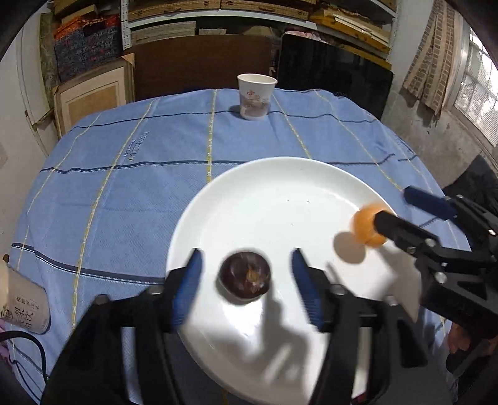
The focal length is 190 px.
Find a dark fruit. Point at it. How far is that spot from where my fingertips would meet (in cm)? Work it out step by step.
Where the fingertips would meet: at (245, 255), depth: about 13.1 cm
Dark fruit: at (244, 273), depth: about 12.8 cm
Ahead = object depth - fingertip depth = 12.8 - 13.1 = -0.3 cm
Right of the fingertips: about 0.0 cm
Down from the fingertips: about 1.3 cm
Total distance = sqrt(ahead^2 + right^2 + down^2) = sqrt((-0.3)^2 + 0.0^2 + 1.3^2) = 1.3 cm
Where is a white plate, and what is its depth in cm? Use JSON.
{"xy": [261, 349], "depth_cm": 12.1}
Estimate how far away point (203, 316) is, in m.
0.12
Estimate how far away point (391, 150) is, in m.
0.34
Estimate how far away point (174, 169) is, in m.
0.24
